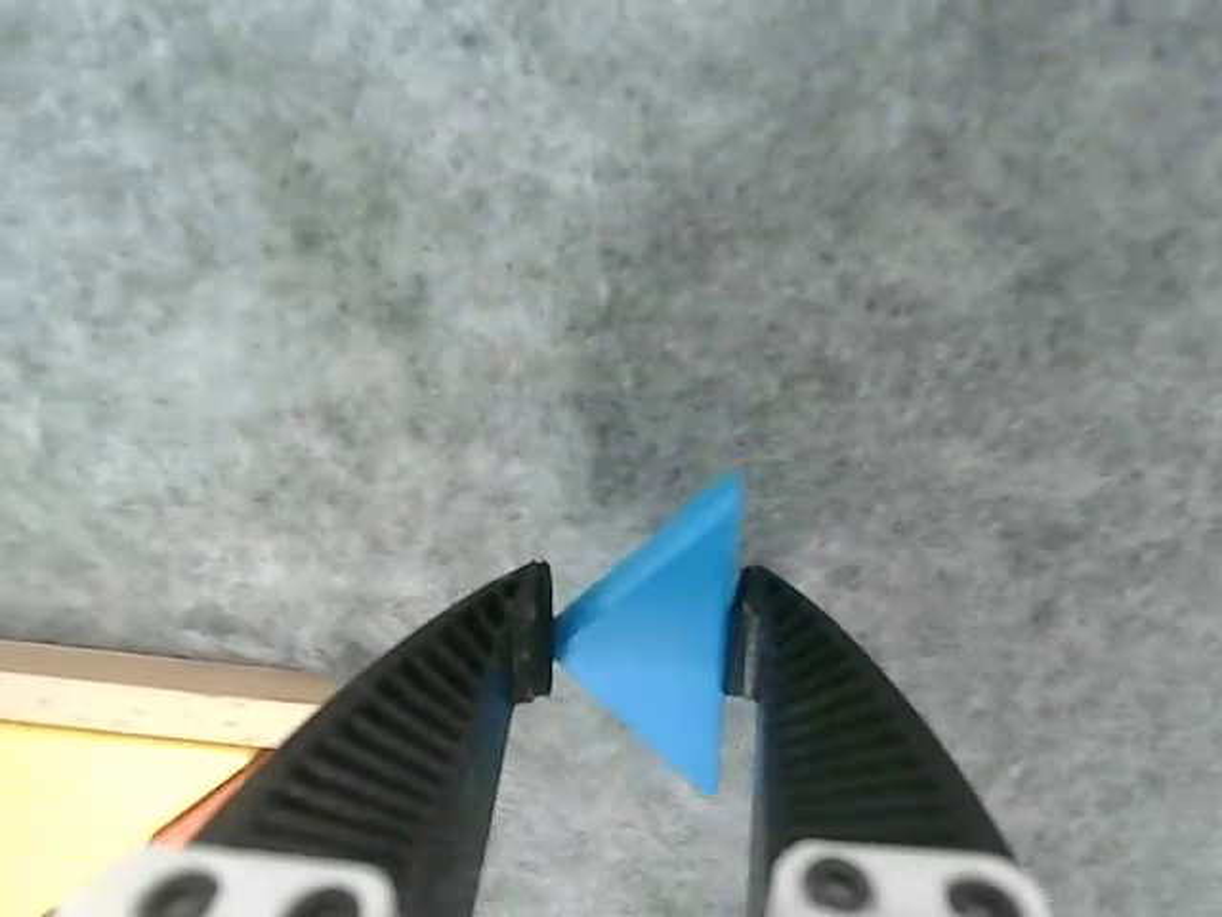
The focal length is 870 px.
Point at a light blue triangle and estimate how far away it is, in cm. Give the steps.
Position in the image: (642, 640)
Opposite edges: (559, 617), (728, 634)
Apparent span = √((728 - 559)² + (634 - 617)²) = 170 px
True span ≈ 2.4 cm
Distance from the camera = focal length · true span / apparent span = 870 · 2.4 / 170 = 12.3 cm
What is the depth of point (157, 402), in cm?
13.6
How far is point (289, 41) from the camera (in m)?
0.118
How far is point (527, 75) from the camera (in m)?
0.119
